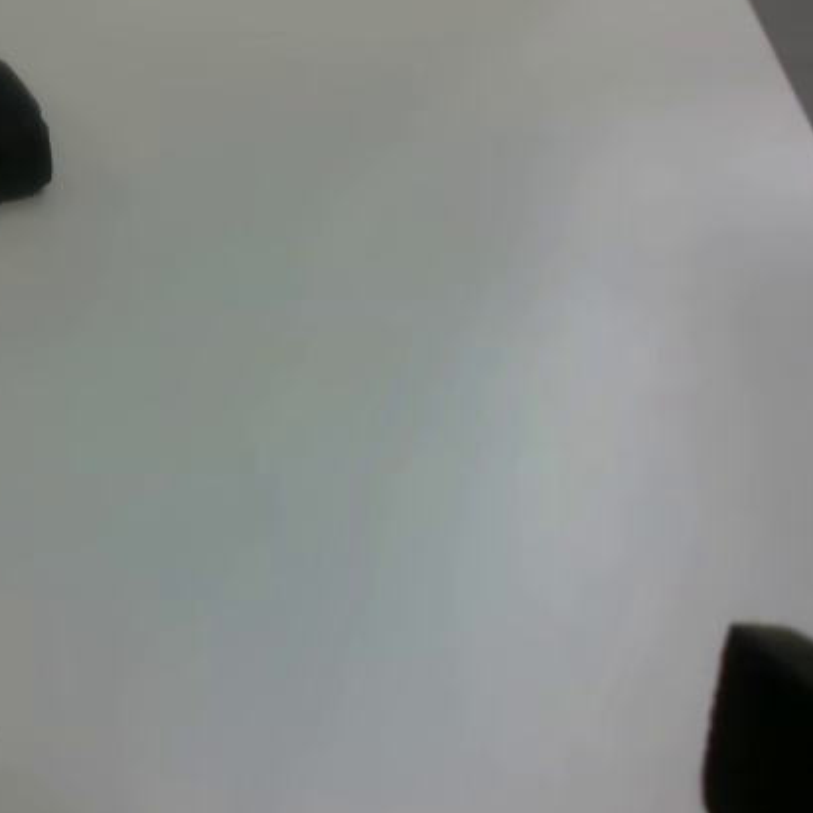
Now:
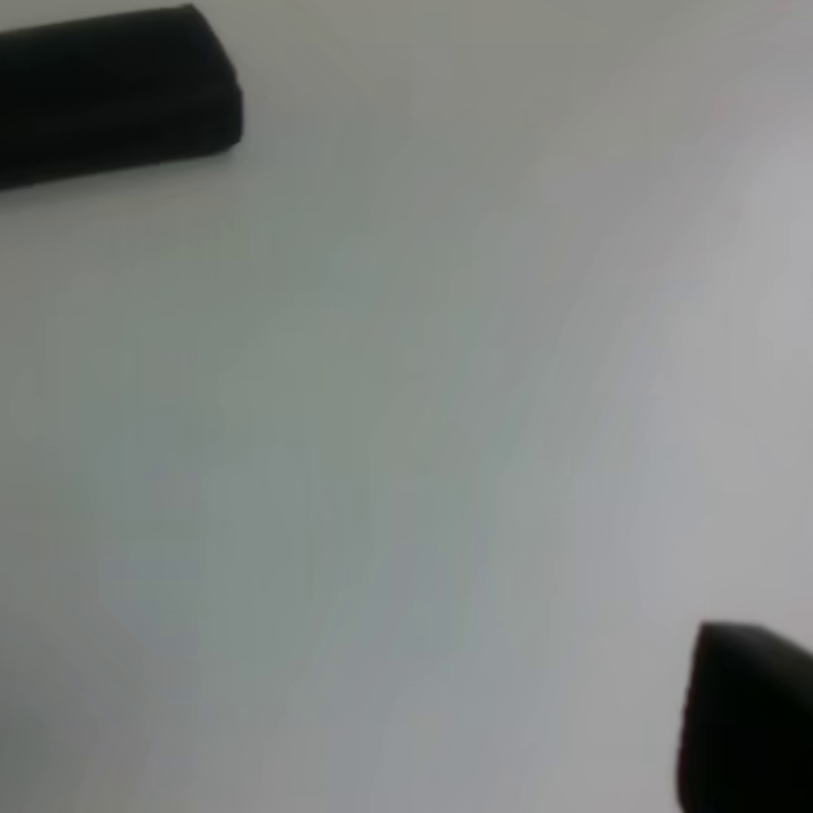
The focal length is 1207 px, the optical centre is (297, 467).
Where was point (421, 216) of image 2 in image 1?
[237, 239]
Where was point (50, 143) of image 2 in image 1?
out of view
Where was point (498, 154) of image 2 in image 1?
[308, 181]
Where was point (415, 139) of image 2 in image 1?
[227, 172]
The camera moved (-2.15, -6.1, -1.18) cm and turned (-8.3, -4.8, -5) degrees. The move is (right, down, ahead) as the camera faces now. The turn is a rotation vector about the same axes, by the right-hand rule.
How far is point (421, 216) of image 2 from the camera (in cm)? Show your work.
Match in image 1: (237, 239)
Lens distortion: small
With the camera's turn undone = (237, 239) rotated by (8.3, 4.8, 5) degrees = (367, 51)
Shift in y = 51 - 216 = -165 px
Pixels from centre = 51 - 467 = -416 px
Depth = (focal length * move down - pixels from centre * move ahead) / shift = (1207 * (-6.1) - (-416) * (-1.18)) / (-165) = (-7362.7 - 490.88) / (-165) = -7853.58 / (-165) = 47.6 cm
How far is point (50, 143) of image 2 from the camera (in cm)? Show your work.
Match in image 1: out of view, so can't triangulate
Depth ≈ 46.4 cm
